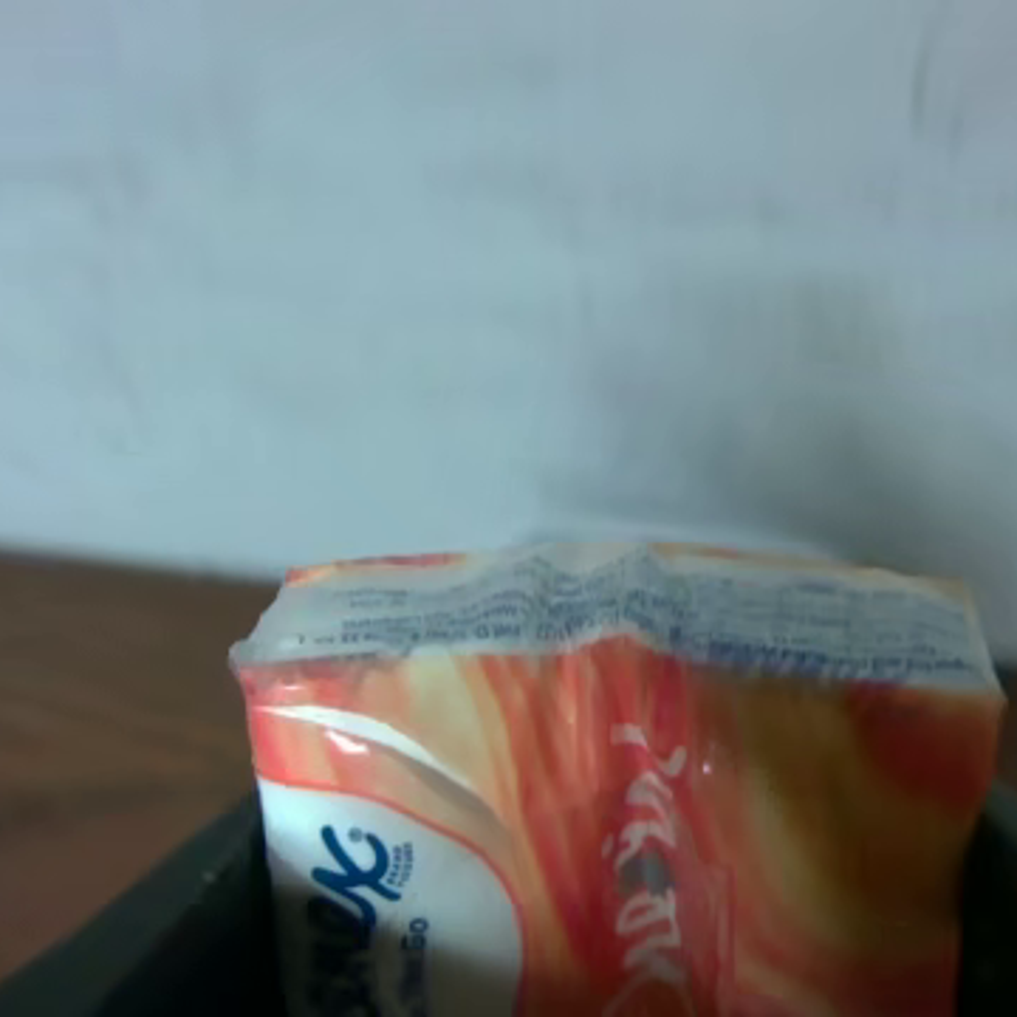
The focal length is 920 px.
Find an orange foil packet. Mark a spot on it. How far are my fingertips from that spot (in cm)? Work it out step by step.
Where the fingertips would meet: pixel (591, 841), depth ≈ 9.5 cm
Orange foil packet: pixel (622, 750), depth ≈ 7.1 cm
Forward = object depth - fingertip depth = 7.1 - 9.5 = -2.4 cm
Right of the fingertips ≈ 0.2 cm
Down from the fingertips ≈ -1.6 cm
Straight-line distance = √(forward² + right² + down²) = √((-2.4)² + 0.2² + (-1.6)²) = 2.9 cm
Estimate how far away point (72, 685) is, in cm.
28.7
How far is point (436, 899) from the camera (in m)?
0.075
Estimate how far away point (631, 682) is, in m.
0.070
